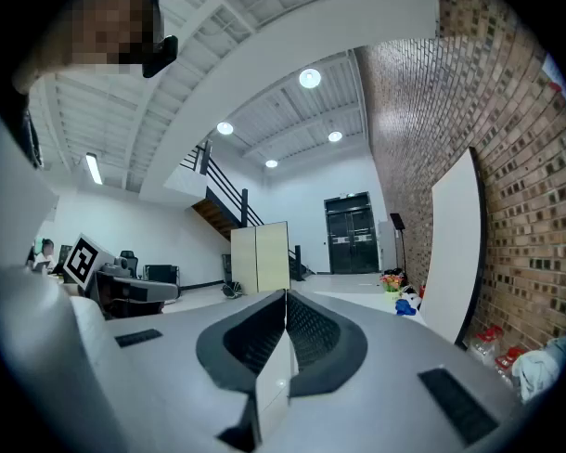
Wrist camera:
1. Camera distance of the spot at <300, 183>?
about 671 centimeters
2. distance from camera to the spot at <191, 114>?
about 103 centimeters
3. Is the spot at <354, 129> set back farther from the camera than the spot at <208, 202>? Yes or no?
yes
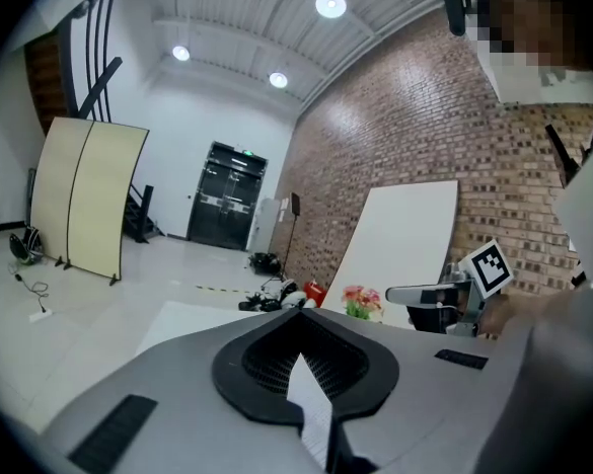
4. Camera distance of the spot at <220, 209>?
about 456 centimeters
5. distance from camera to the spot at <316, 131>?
about 330 centimeters
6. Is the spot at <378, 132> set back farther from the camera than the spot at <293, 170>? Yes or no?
no
